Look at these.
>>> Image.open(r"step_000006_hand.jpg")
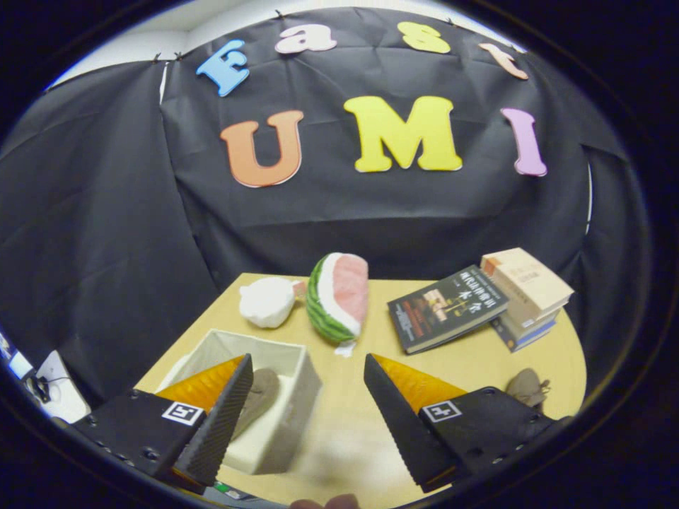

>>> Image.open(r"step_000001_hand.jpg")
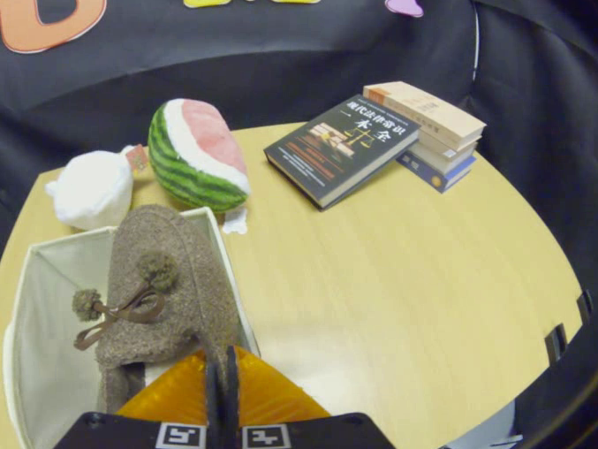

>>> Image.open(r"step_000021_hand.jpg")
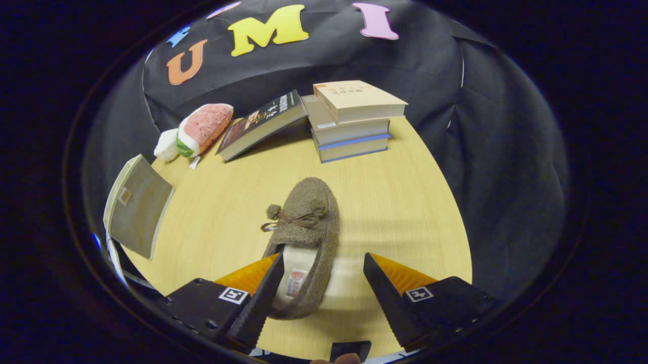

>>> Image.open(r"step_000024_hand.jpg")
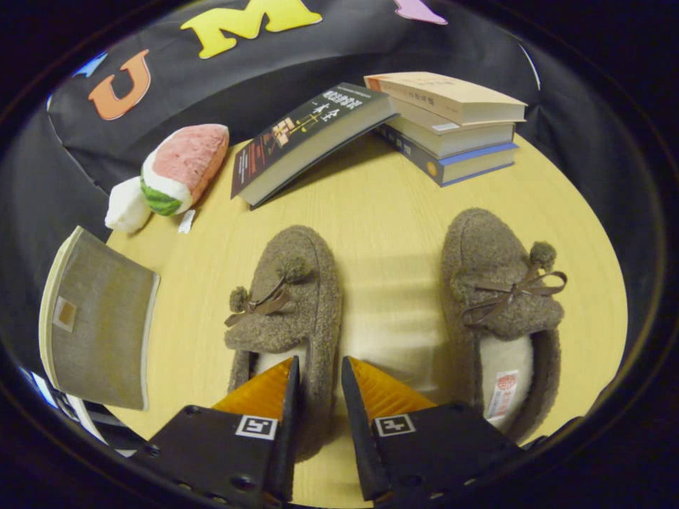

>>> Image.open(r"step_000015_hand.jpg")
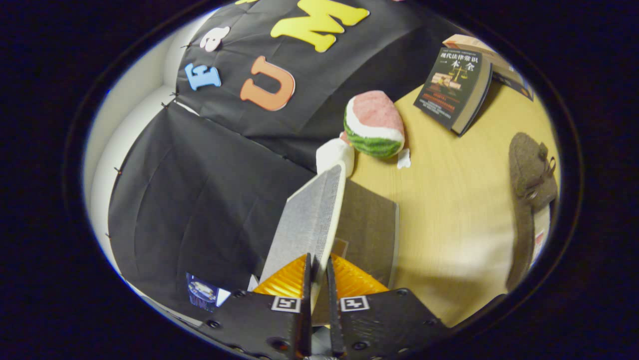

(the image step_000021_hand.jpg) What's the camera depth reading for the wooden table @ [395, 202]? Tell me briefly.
0.264 m or so.
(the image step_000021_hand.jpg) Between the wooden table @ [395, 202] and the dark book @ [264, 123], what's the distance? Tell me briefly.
Estimated: 0.335 m.
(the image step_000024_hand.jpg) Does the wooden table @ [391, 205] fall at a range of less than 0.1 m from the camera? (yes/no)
No.
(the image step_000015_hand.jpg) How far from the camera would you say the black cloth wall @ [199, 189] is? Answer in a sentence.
It's about 0.810 m away.
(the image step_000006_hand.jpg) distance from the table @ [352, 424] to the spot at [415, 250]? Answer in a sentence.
That's roughly 0.640 m.
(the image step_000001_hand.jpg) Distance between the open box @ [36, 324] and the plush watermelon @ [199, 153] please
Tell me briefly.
Best guess: 0.324 m.
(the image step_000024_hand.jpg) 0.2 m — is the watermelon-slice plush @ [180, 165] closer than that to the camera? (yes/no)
No.
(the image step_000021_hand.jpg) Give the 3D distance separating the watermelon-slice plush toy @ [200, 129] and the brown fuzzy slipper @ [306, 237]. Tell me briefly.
Best guess: 0.524 m.
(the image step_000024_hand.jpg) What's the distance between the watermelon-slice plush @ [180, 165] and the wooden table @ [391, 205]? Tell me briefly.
roughly 0.366 m
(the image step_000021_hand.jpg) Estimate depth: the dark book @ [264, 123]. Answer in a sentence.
Its depth is about 0.330 m.
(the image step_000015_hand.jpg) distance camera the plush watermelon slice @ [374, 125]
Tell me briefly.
Around 0.327 m.
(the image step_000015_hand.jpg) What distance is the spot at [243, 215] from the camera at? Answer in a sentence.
The spot at [243, 215] sits about 0.912 m away.
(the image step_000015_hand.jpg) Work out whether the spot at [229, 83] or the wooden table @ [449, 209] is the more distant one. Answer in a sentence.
The spot at [229, 83] is the farther one.
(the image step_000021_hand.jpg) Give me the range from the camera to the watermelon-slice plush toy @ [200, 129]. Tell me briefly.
Somewhere near 0.373 m.
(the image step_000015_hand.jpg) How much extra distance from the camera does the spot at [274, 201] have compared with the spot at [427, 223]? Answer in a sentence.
The gap is 0.768 m.
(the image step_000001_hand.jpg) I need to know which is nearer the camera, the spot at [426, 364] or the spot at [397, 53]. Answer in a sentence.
The spot at [426, 364] is the nearer one.
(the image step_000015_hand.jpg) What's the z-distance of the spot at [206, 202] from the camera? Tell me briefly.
About 0.822 m.
